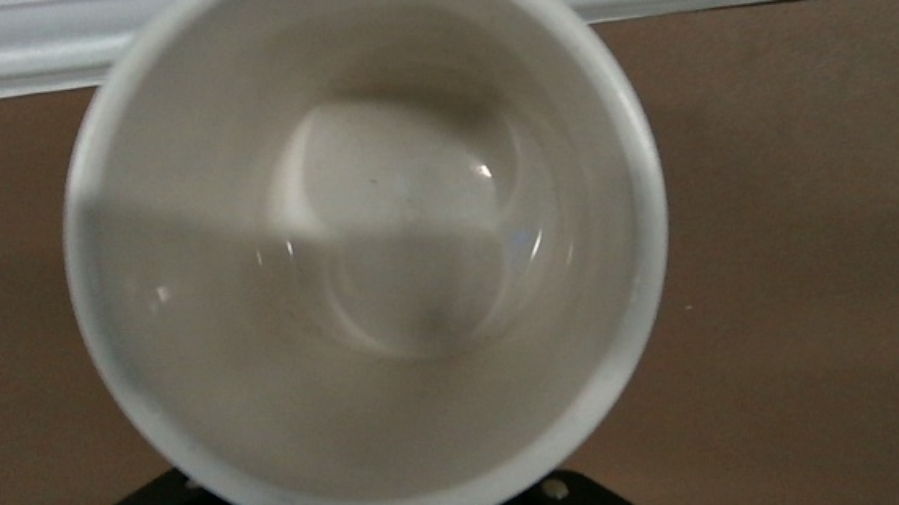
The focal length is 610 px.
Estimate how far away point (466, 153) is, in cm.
17.7
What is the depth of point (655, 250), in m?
0.097
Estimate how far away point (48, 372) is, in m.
0.247
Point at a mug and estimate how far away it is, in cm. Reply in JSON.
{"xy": [372, 232], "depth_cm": 18.2}
